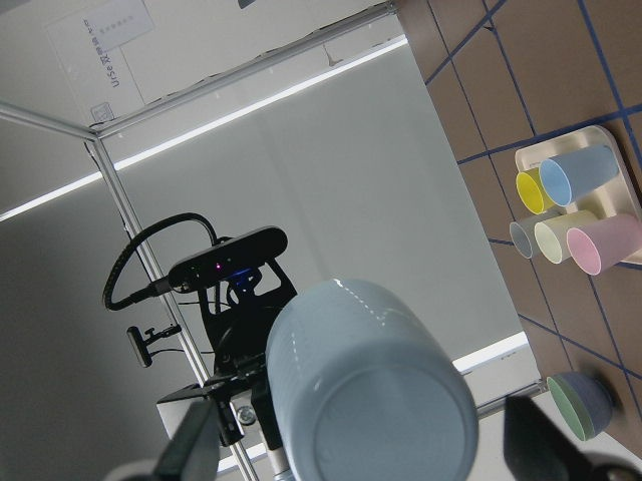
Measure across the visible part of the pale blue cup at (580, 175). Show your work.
Actual size ≈ 6.3 cm
Opposite edges: (569, 153), (589, 192)
Apparent size = √((589 − 569)² + (192 − 153)²) = 44 px
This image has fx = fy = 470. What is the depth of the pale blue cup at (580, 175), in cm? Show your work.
Distance from the camera = focal length × actual size / apparent size = 470 × 6.3 / 44 = 67.3 cm
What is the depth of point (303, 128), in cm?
234.3
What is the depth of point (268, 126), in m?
2.343
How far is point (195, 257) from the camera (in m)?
0.326
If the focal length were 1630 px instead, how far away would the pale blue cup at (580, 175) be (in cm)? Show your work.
Distance from the camera = focal length × actual size / apparent size = 1630 × 6.3 / 44 = 233.4 cm
